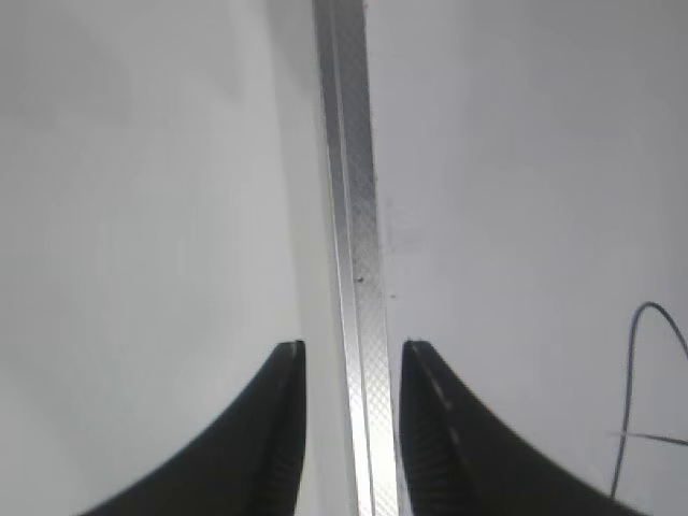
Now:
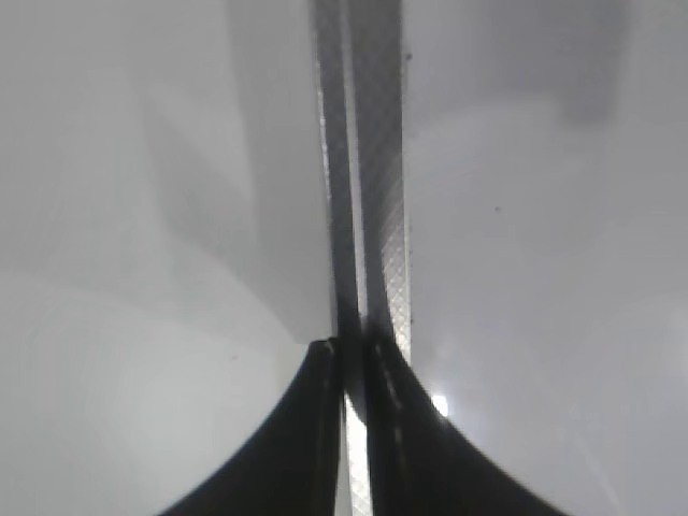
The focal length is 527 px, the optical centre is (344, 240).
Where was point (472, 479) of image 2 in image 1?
on the gripper
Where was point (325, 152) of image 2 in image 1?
[323, 79]
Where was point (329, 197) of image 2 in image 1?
[325, 108]
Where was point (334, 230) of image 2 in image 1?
[329, 130]
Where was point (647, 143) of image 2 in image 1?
[516, 74]
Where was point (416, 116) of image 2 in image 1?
[377, 57]
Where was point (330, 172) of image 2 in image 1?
[326, 92]
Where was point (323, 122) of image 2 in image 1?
[322, 60]
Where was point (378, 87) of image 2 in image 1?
[355, 39]
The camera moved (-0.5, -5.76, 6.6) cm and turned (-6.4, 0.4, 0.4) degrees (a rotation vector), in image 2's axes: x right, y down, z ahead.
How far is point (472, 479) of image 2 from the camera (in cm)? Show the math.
Match in image 1: it moves with the camera, so can't triangulate
Depth by eye ≈ 6.8 cm
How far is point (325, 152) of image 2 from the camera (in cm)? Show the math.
Match in image 1: (323, 79)
Lens distortion: small
With the camera's turn undone = (323, 79) rotated by (6.4, -0.4, -0.4) degrees = (317, 12)
Parallax in y = 12 − 152 = -140 px
Pixels from centre = 12 − 240 = -228 px
Depth = (focal length × move down − pixels from centre × move ahead) ÷ parallax = (527 × (-5.76) − (-228) × 6.6) ÷ (-140) = (-3035.52 − (-1504.8)) ÷ (-140) = -1530.72 ÷ (-140) = 10.9 cm
